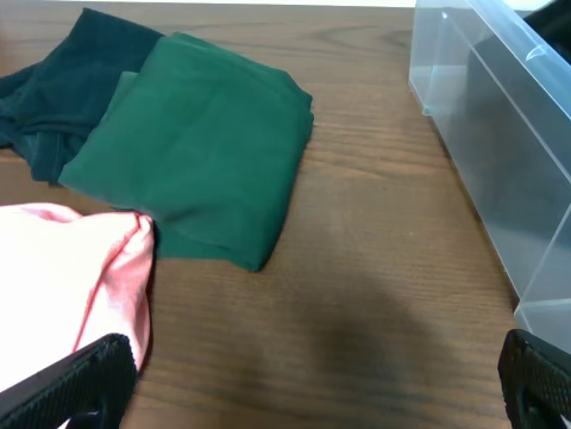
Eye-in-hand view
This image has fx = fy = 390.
Input: From where this photo was taken, how far away is pixel [534, 241]?
A. 186 millimeters B. 23 millimeters C. 46 millimeters D. 93 millimeters
Output: A.
Input: camera distance: pixel [500, 197] less than pixel [528, 149]?
A. No B. Yes
Output: A.
Input: how far is pixel [361, 385] from pixel [534, 241] in real life
A. 560 millimeters B. 117 millimeters C. 256 millimeters
Output: B.
Input: What distance is pixel [485, 32] from the camera at?
A. 378 millimeters B. 195 millimeters
Output: B.
Input: what's the real distance pixel [528, 149] to pixel [500, 197]
A. 113 millimeters B. 75 millimeters C. 50 millimeters
Output: C.
Input: depth of pixel [361, 385]
A. 205 millimeters B. 369 millimeters
Output: A.
Input: Checking: how far is pixel [80, 161] from my camera right now?
A. 426 millimeters B. 114 millimeters C. 59 millimeters D. 221 millimeters
Output: D.
